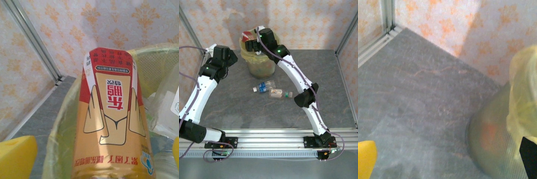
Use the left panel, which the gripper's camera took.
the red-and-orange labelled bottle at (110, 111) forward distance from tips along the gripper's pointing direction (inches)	1.2
